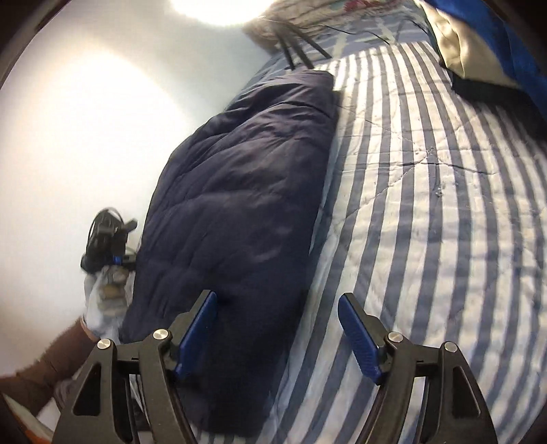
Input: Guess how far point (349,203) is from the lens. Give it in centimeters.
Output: about 15.4 centimeters
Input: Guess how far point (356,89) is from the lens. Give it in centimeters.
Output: about 20.7 centimeters
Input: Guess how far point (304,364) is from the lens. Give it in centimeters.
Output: about 12.3 centimeters
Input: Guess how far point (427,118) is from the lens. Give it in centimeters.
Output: about 12.7 centimeters
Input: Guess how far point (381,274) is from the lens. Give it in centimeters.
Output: about 11.7 centimeters
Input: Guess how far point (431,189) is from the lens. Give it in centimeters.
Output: about 11.1 centimeters
